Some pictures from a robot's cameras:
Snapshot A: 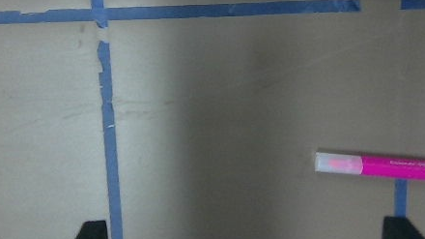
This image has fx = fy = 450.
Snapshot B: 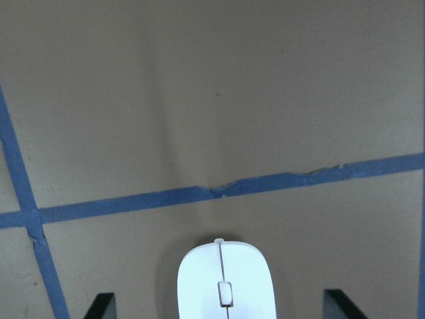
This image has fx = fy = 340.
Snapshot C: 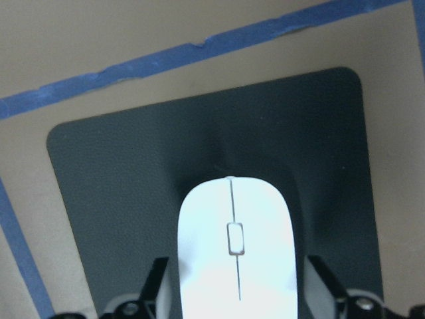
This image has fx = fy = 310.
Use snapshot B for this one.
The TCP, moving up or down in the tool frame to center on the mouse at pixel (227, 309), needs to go 23 millimetres down.
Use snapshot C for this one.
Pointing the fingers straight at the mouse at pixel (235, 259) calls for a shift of 1 millimetre left and 8 millimetres up.
